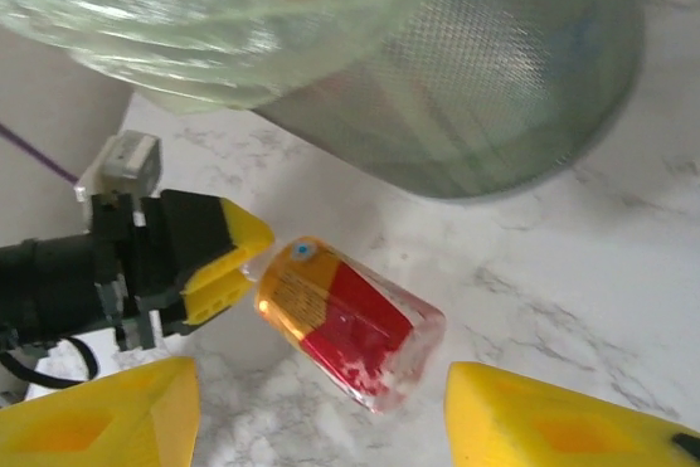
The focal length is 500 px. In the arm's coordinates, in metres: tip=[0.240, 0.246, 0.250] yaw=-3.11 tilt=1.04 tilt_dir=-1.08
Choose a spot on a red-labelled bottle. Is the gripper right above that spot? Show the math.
Red-labelled bottle: pixel (351, 322)
Going straight down, the gripper lands at: (590, 416)
Offset right in the picture: about -0.078 m
Offset up in the picture: about 0.041 m
Picture right, in the arm's axes = (cos(yaw), sin(yaw)) = (cos(-3.11), sin(-3.11)) = (-1.000, -0.032)
Picture up, in the arm's axes = (-sin(yaw), cos(yaw)) = (0.032, -1.000)
Move = offset right * picture right + offset up * picture up = -0.078 * (-1.000, -0.032) + 0.041 * (0.032, -1.000) = (0.079, -0.039) m
Goal = tip + move = (0.240, 0.246) + (0.079, -0.039) = (0.319, 0.207) m
Distance to move = sqrt(0.079^2 + (-0.039)^2) = 0.088 m
Lined up (within 0.02 m)? 0.088 >= 0.02, so no
